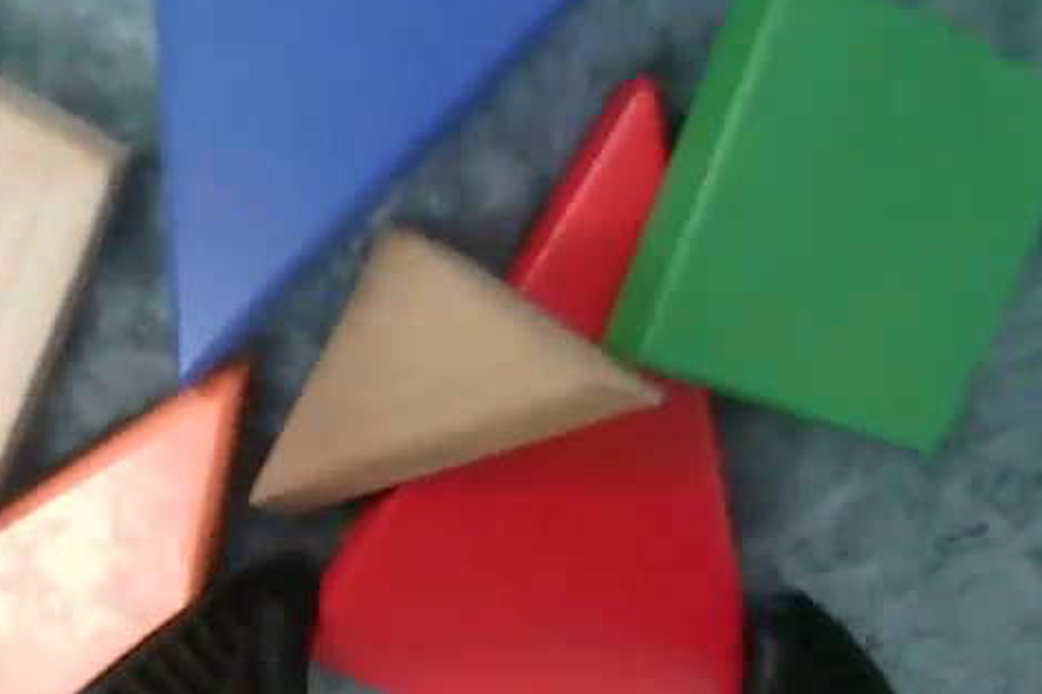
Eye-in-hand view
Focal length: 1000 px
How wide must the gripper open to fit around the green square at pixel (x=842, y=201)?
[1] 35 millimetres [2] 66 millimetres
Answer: [1]
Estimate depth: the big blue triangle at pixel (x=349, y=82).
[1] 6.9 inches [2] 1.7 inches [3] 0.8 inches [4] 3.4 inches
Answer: [4]
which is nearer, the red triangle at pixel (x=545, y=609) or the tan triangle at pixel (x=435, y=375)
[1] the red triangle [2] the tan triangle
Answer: [2]
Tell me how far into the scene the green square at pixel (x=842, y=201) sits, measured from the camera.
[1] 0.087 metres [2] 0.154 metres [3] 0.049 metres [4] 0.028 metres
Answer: [1]
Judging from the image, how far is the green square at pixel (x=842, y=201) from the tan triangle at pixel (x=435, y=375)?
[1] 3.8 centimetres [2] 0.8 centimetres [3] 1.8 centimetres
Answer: [1]
